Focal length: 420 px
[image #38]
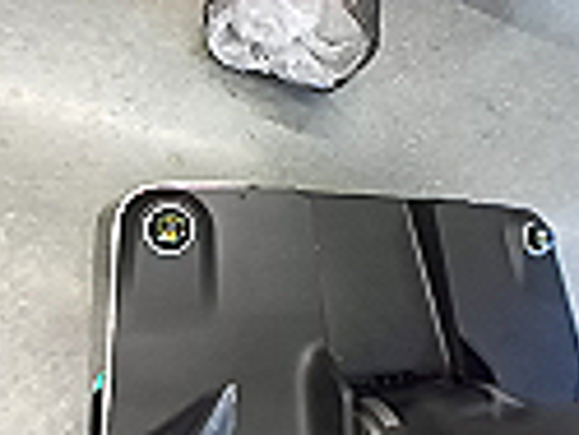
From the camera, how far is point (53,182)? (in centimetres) Approx. 69.0 centimeters
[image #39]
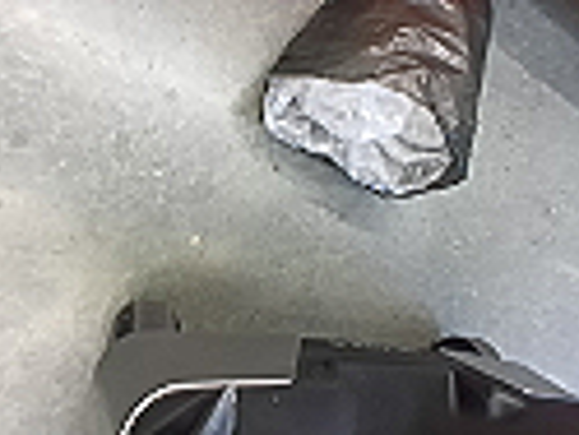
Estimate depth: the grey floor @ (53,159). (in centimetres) Approx. 57.4 centimeters
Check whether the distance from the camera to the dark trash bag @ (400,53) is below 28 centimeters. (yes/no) No
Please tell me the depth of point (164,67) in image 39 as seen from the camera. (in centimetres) Approx. 63.1 centimeters
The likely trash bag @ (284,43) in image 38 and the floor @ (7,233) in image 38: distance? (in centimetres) Approx. 54.5 centimeters
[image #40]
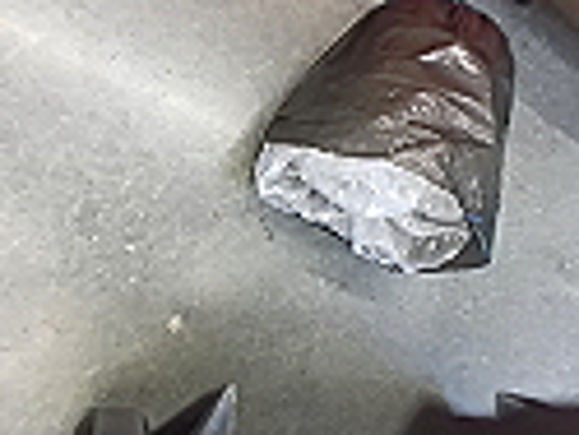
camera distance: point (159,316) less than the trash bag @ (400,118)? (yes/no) No
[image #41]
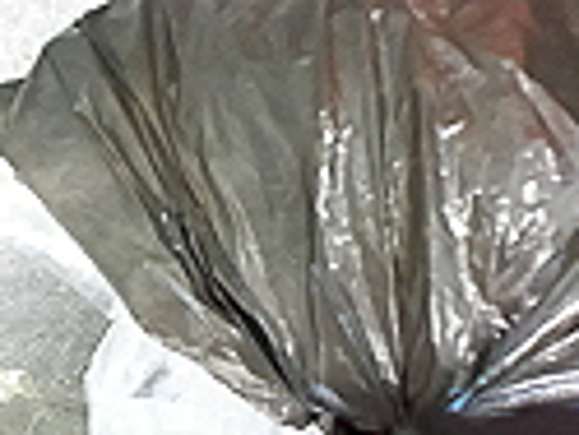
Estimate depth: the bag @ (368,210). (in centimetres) Approx. 12.5 centimeters
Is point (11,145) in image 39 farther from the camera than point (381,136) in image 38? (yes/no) No
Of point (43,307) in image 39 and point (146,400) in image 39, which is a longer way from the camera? Point (43,307) in image 39
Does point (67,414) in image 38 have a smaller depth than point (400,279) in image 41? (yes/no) No
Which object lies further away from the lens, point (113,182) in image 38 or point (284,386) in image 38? Point (113,182) in image 38
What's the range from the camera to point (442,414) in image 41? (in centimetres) Approx. 12.9 centimeters
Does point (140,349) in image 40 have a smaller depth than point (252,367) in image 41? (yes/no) No
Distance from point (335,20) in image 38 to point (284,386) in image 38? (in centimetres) Approx. 58.8 centimeters
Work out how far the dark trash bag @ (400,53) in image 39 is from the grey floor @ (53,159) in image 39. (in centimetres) Approx. 47.8 centimeters
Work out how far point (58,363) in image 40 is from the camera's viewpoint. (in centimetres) Approx. 50.2 centimeters
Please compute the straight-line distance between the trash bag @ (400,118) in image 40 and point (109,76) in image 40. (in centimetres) Approx. 36.2 centimeters
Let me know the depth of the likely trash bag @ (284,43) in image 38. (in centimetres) Approx. 72.6 centimeters
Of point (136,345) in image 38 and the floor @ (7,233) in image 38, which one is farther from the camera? The floor @ (7,233) in image 38
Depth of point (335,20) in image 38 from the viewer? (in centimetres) Approx. 71.6 centimeters
